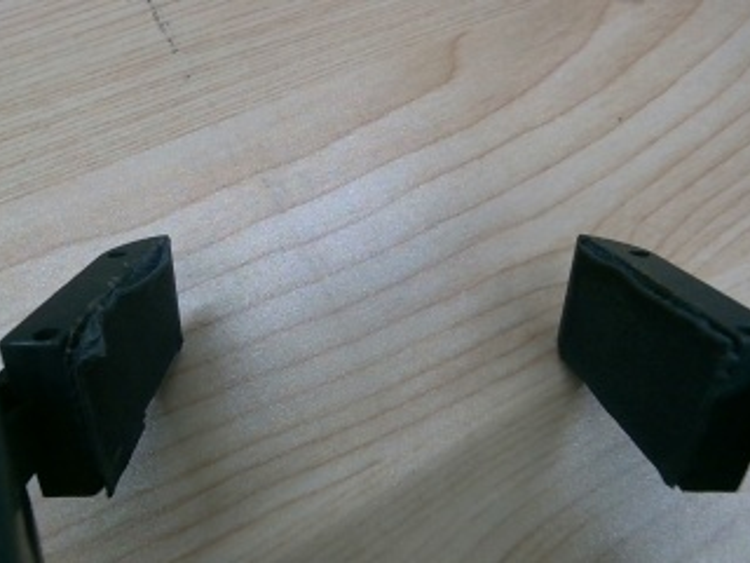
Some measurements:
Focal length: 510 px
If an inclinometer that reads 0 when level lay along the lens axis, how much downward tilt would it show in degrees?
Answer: ~65°
